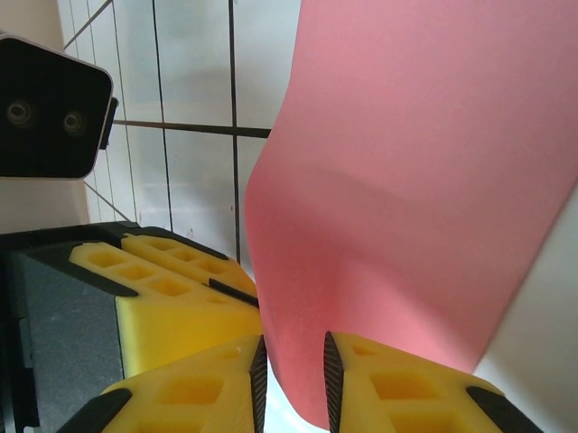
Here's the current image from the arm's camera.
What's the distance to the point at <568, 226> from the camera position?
approx. 7.1cm
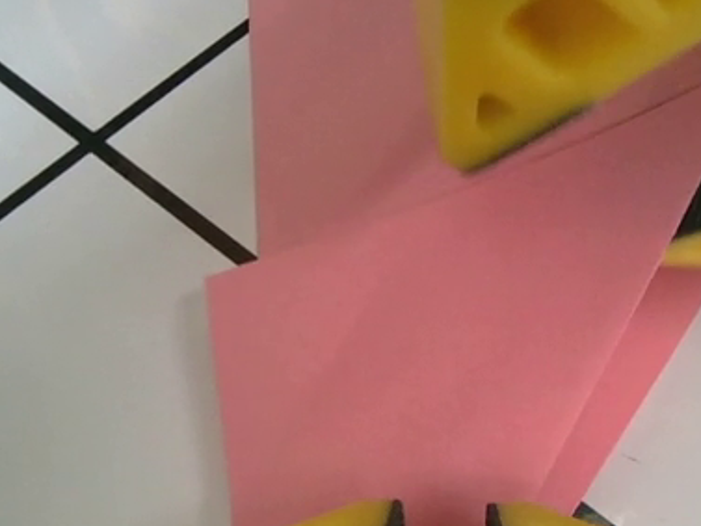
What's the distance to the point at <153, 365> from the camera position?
approx. 14.0cm
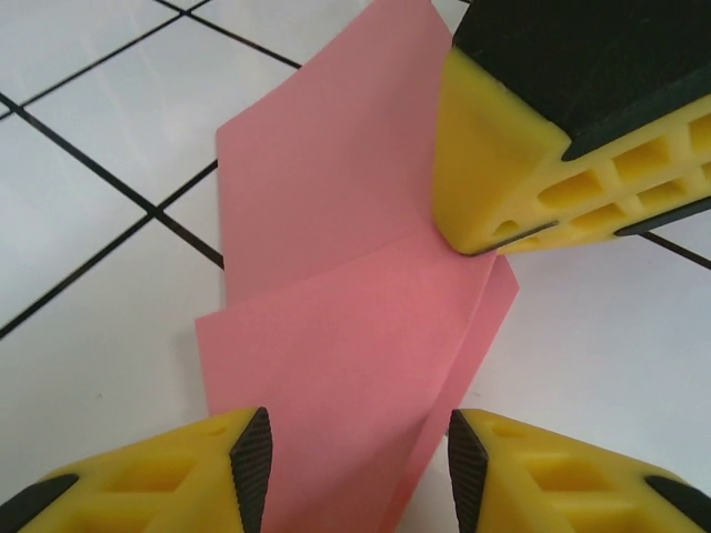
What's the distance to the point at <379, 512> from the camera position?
approx. 10.8cm
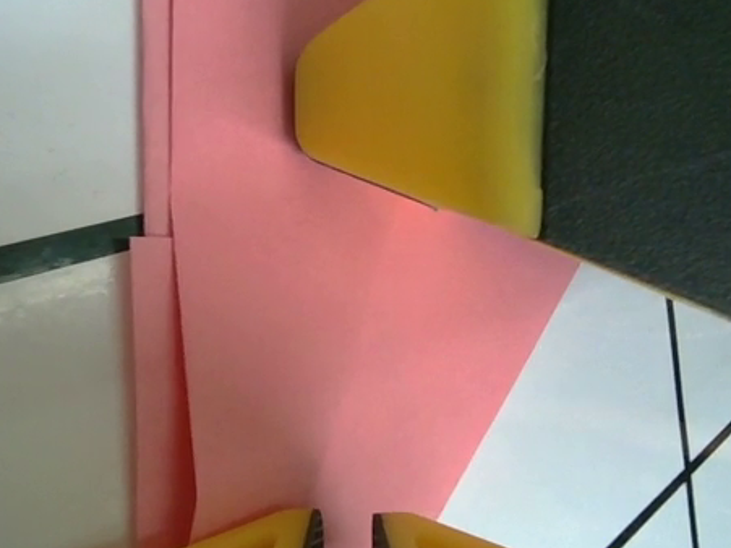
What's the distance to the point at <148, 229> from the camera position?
approx. 8.0cm
